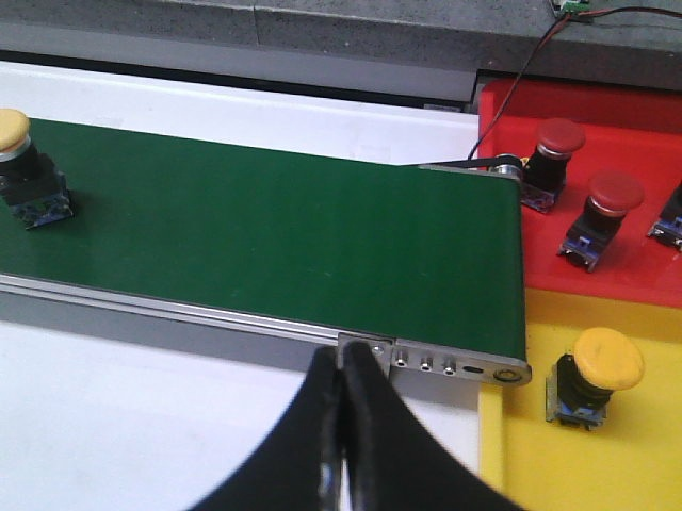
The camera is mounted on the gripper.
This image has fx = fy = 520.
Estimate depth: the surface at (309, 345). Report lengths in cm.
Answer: The depth is 37.6 centimeters.
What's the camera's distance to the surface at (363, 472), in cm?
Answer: The depth is 7.0 centimeters.
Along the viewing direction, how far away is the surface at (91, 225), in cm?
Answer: The depth is 36.4 centimeters.
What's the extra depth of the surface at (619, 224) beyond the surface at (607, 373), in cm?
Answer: It's 9.8 centimeters deeper.
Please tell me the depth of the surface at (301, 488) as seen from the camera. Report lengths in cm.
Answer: Roughly 6.4 centimeters from the viewpoint.
